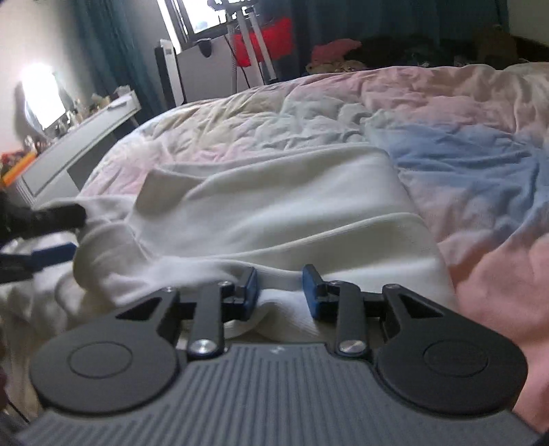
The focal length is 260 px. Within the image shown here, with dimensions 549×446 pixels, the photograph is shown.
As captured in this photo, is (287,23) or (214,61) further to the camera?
(214,61)

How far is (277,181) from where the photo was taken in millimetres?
223

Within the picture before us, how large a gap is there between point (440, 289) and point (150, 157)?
51.2 centimetres

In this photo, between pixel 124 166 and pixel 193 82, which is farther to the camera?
pixel 193 82

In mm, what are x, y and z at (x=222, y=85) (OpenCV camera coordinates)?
(-416, -943, 1672)

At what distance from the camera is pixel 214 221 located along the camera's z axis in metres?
0.212

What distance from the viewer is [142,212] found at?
9.10 inches

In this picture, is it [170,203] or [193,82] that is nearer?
[170,203]

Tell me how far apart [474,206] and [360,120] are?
9.82 inches

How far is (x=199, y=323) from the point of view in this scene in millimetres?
67

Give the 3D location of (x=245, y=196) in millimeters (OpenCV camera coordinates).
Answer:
(-29, -16, 222)

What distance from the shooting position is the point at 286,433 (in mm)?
32

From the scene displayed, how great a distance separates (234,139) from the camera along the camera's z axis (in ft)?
1.428

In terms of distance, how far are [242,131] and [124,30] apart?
6.096ft

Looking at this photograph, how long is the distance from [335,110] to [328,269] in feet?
1.155

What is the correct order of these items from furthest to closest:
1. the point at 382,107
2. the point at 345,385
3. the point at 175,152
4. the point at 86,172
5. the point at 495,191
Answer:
the point at 86,172 → the point at 175,152 → the point at 382,107 → the point at 495,191 → the point at 345,385

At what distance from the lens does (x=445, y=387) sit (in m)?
0.036

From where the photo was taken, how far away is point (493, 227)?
0.164 m

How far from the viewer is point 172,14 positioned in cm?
136.6

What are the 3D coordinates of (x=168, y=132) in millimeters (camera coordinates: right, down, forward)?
(-256, -189, 529)

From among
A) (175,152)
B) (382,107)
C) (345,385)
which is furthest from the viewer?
(175,152)

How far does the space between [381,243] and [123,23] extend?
220.8 centimetres

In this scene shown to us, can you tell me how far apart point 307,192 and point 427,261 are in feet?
0.363
